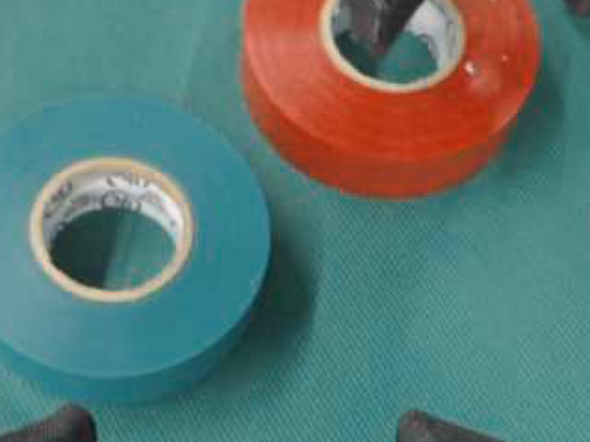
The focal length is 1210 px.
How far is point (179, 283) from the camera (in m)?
0.267
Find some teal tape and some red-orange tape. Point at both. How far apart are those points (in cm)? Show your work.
Teal tape: pixel (141, 156), depth ≈ 27.8 cm
Red-orange tape: pixel (373, 140), depth ≈ 28.4 cm
Offset in the image plane ≈ 5.4 cm
Depth offset = 28.4 − 27.8 = 0.6 cm
Total distance = √(offset in the image plane² + depth offset²) = √(5.4² + 0.6²) = 5.4 cm
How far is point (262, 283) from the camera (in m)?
0.271
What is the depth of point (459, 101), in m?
0.290
